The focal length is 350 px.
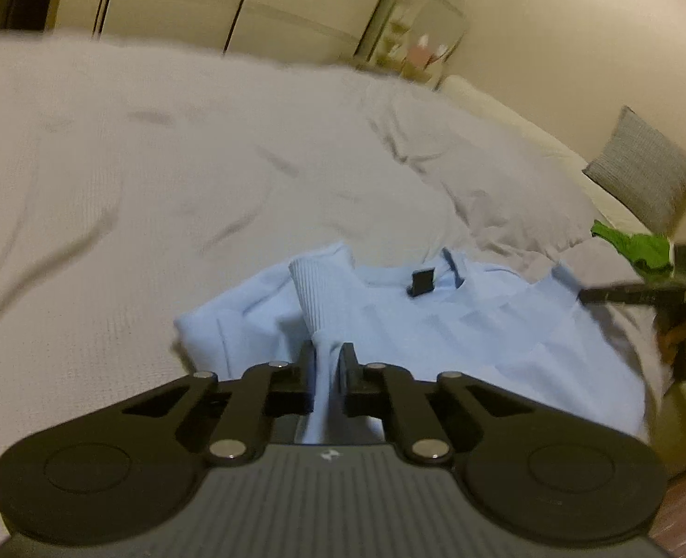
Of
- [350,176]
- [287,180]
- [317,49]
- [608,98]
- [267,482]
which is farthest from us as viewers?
[317,49]

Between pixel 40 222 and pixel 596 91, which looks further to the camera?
pixel 596 91

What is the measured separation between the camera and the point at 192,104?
45.4 cm

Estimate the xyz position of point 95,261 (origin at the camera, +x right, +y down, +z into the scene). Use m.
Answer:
(-0.166, -0.011, 0.192)

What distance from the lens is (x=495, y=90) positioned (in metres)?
1.295

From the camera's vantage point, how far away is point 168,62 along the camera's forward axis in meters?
0.607

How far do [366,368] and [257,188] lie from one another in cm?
29.8

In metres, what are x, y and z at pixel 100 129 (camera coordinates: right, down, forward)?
(-0.279, -0.172, 0.305)

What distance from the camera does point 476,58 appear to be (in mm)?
1313

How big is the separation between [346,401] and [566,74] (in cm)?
158.3

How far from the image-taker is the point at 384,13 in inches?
61.91

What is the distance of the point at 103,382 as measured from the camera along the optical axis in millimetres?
138

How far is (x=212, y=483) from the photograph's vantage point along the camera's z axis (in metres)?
0.051

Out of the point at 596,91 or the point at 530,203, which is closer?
the point at 530,203

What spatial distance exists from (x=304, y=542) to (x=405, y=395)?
0.052m

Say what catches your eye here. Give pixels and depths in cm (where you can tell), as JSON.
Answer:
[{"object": "bed", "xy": [151, 179], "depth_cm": 28.9}, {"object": "small black tag", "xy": [422, 282], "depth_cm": 30.4}, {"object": "grey cushion", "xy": [645, 182]}, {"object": "light blue sweater", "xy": [466, 336]}, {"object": "green garment", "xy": [633, 248]}]

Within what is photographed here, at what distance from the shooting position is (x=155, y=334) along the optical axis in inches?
6.82

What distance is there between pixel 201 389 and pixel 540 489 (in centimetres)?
8.2
